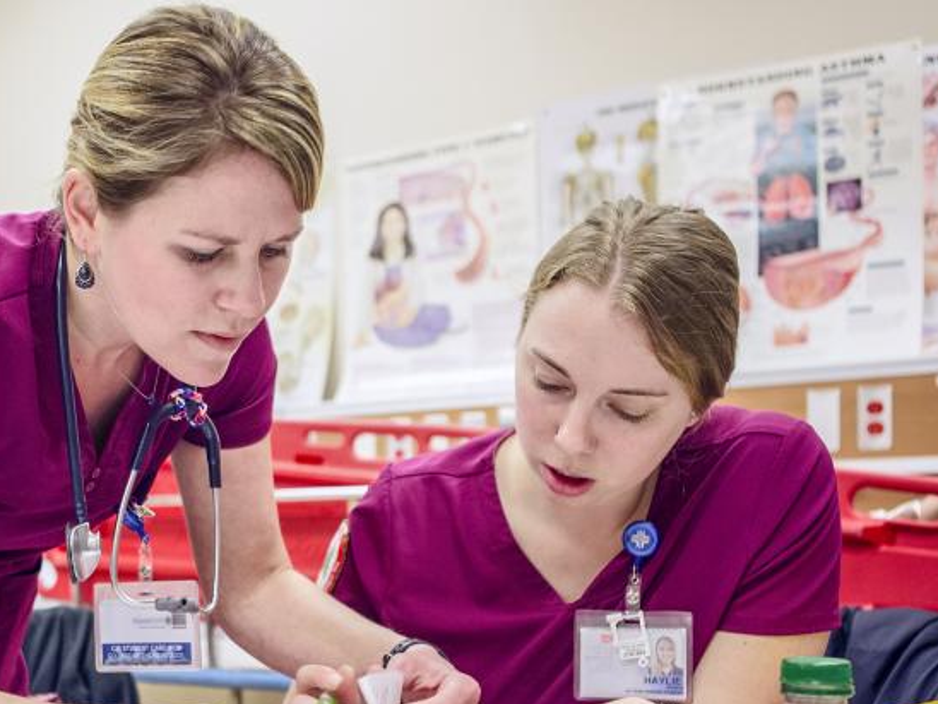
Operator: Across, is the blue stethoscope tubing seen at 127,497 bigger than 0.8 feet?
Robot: No
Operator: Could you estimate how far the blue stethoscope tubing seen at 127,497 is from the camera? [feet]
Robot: Approximately 5.3 feet
